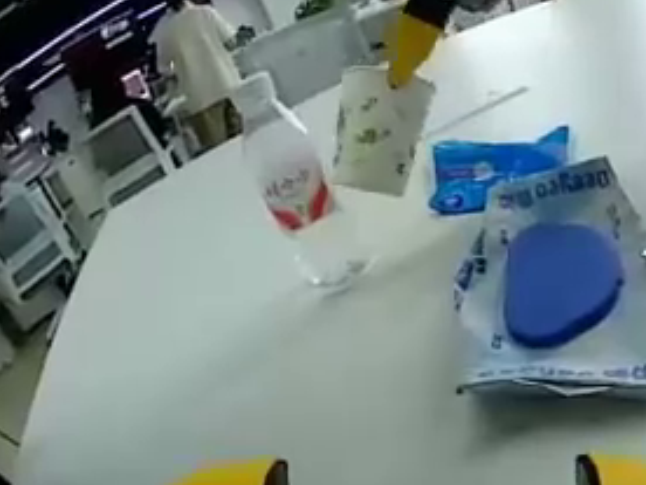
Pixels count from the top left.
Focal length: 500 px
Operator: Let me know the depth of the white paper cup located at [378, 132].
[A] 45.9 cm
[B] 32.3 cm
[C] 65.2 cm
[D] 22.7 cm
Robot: [B] 32.3 cm
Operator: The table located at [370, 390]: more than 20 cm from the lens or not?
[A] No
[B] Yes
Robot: [B] Yes
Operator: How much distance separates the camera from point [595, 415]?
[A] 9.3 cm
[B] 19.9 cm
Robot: [B] 19.9 cm
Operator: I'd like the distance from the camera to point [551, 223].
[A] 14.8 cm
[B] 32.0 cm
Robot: [B] 32.0 cm
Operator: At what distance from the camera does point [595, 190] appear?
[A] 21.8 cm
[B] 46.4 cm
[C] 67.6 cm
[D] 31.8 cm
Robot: [D] 31.8 cm
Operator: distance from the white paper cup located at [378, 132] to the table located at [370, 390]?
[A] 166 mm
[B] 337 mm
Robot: [A] 166 mm
